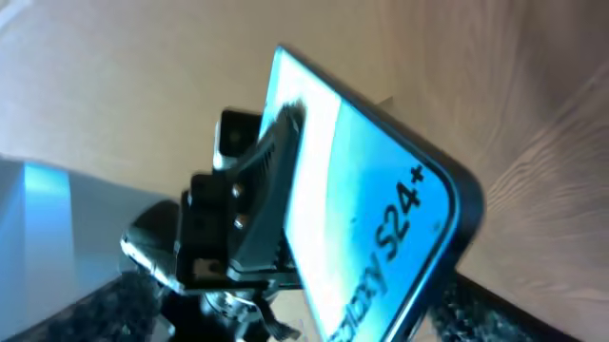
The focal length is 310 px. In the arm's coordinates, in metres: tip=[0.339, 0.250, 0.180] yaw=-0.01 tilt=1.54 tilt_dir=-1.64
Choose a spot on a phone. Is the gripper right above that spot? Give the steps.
Phone: at (383, 215)
Spot straight below the gripper: (341, 264)
Error right in the picture ≈ -0.015 m (as if seen from straight overhead; perspective puts the point's pixel right of the landing spot)
Error up in the picture ≈ 0.010 m
Picture right, in the arm's axes = (cos(yaw), sin(yaw)) = (cos(-0.01), sin(-0.01)) = (1.000, -0.010)
Picture up, in the arm's axes = (-sin(yaw), cos(yaw)) = (0.010, 1.000)
Move = error right × picture right + error up × picture up = -0.015 × (1.000, -0.010) + 0.010 × (0.010, 1.000) = (-0.015, 0.010) m
Target = tip + move = (0.339, 0.250) + (-0.015, 0.010) = (0.324, 0.260) m
Distance to move = √((-0.015)² + 0.010²) = 0.018 m
Lined up (within 0.02 m)? 0.018 < 0.02, so yes
